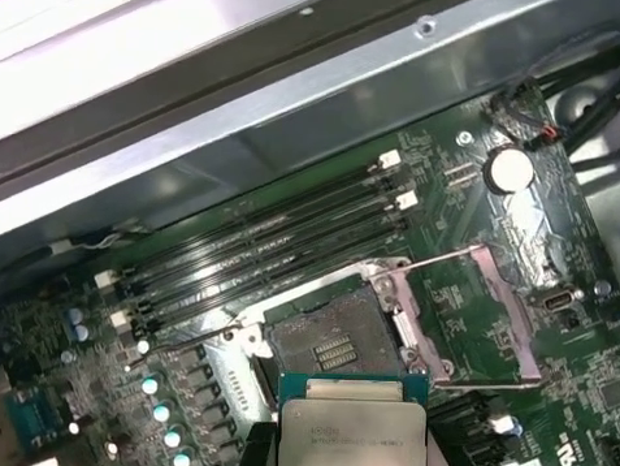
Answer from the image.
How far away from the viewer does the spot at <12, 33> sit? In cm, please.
Roughly 29.1 centimetres.
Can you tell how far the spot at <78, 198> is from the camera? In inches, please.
Roughly 4.5 inches.
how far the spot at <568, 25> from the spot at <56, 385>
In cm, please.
Roughly 28.7 centimetres.
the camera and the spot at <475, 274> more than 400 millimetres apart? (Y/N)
N.
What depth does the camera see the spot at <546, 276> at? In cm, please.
Roughly 25.3 centimetres.
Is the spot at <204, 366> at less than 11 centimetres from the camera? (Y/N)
N.
